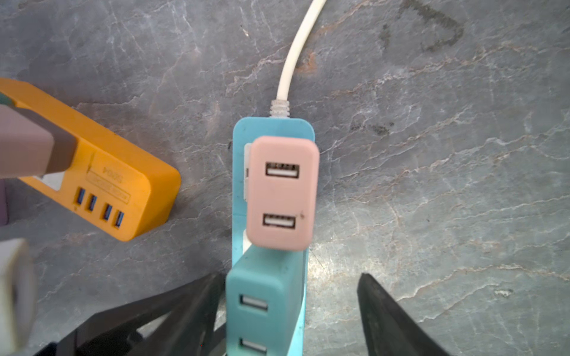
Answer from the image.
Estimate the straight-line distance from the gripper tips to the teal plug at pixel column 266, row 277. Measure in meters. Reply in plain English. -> The separation between the fingertips and the teal plug at pixel column 266, row 277 measures 0.023 m.
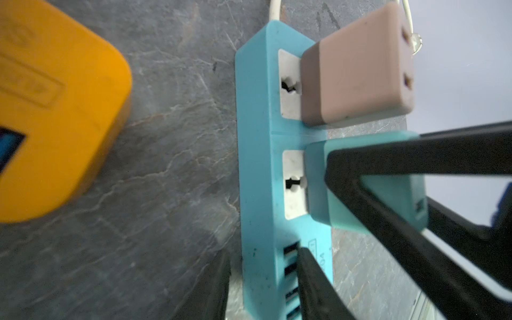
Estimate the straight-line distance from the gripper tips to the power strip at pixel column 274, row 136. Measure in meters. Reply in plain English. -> The separation between the fingertips and the power strip at pixel column 274, row 136 measures 0.061 m.
